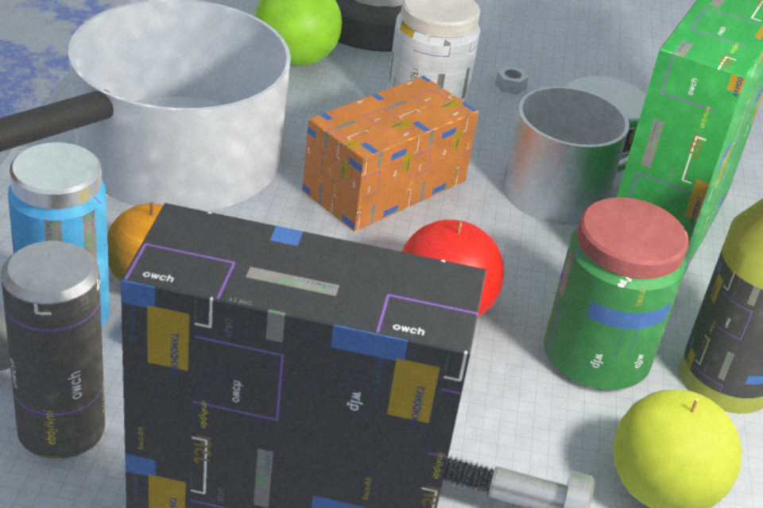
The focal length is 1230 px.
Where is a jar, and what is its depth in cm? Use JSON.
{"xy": [436, 44], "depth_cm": 102.6}
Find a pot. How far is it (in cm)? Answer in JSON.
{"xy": [172, 75], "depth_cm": 106.0}
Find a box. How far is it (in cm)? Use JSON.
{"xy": [698, 114], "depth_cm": 83.8}
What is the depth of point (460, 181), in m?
1.024
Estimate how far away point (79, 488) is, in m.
0.735
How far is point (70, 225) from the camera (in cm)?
76.3
